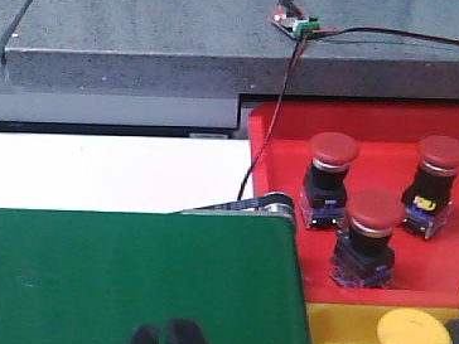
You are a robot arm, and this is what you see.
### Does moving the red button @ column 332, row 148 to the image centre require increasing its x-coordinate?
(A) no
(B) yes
(A)

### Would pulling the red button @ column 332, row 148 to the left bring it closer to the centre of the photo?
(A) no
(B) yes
(B)

